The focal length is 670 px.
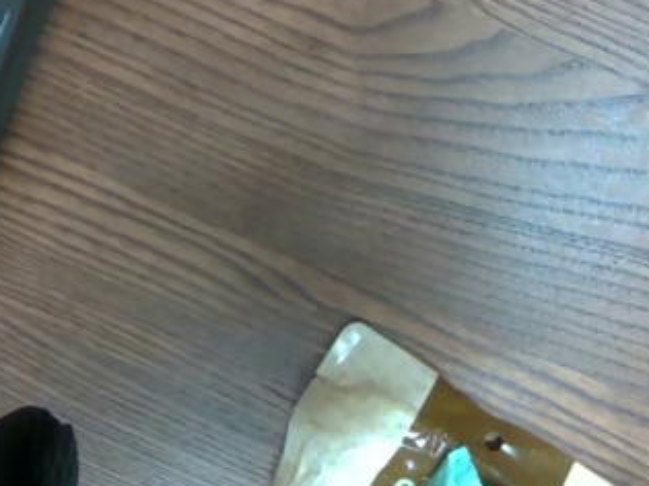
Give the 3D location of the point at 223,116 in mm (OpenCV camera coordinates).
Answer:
(-41, -53, 281)

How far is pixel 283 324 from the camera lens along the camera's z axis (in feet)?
0.947

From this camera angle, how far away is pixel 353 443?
269 millimetres

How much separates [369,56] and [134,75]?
0.098 metres

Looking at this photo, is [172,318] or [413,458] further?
[172,318]

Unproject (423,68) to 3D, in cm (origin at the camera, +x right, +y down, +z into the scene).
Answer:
(4.1, -7.1, 26.9)

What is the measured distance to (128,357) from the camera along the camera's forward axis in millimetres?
299

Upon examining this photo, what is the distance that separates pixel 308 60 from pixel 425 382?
0.463 feet

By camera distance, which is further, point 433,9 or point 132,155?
point 132,155

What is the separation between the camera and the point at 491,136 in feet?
0.881

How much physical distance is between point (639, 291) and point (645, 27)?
0.108 m

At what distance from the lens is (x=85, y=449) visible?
0.307m

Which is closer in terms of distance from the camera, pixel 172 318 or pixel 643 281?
pixel 643 281

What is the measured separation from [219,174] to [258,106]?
0.033m

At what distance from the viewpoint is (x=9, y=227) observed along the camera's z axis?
29.9 centimetres

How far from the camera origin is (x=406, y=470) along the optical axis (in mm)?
268

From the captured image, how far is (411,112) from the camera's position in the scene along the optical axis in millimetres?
271

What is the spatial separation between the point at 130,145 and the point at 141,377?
10.0 cm

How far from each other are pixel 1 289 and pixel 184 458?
0.108m

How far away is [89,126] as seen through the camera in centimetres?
28.9

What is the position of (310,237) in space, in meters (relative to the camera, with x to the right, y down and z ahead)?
(-0.005, -0.002, 0.283)
